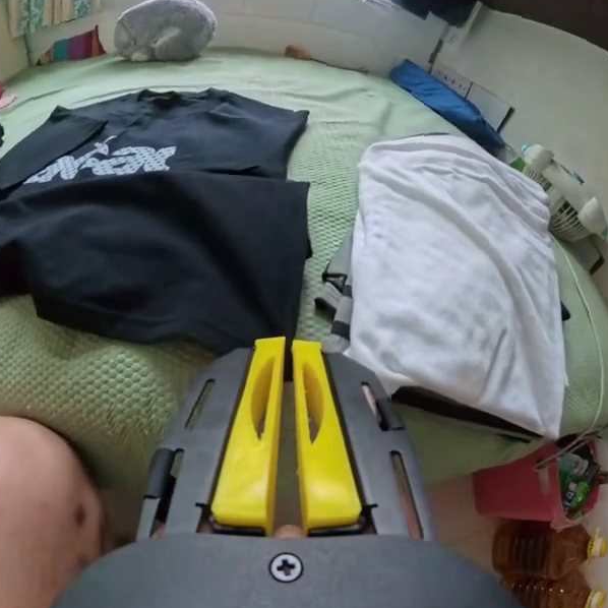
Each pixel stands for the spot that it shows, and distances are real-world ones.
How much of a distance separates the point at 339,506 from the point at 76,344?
21.4 cm

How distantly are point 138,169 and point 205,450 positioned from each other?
0.34 m

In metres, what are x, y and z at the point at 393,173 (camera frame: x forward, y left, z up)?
(0.295, -0.099, 0.148)

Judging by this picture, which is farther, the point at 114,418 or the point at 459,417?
the point at 459,417

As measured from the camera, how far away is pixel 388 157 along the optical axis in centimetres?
31.4

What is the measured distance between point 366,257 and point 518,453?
282 millimetres

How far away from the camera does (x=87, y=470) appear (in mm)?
162

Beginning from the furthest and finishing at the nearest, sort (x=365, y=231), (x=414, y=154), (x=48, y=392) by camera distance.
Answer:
(x=414, y=154) → (x=365, y=231) → (x=48, y=392)

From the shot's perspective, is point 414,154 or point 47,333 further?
point 414,154

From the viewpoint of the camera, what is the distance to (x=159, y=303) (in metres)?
0.19

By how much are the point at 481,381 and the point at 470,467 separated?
0.12m

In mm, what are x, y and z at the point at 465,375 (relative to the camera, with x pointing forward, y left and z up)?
(184, -119, -49)

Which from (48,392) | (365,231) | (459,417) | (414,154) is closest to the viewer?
(48,392)

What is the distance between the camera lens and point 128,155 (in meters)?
0.30

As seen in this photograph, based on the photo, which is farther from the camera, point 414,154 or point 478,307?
point 414,154

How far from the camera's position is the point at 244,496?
2.20 inches

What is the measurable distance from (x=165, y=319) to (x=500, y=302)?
271 mm

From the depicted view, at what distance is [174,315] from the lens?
185mm

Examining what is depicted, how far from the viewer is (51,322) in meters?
0.17

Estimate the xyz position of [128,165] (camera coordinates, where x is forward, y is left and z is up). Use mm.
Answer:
(288, 208, 176)

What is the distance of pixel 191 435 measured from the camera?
0.07 m

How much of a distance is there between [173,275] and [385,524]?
0.20 m

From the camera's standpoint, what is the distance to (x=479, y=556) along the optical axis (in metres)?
0.48
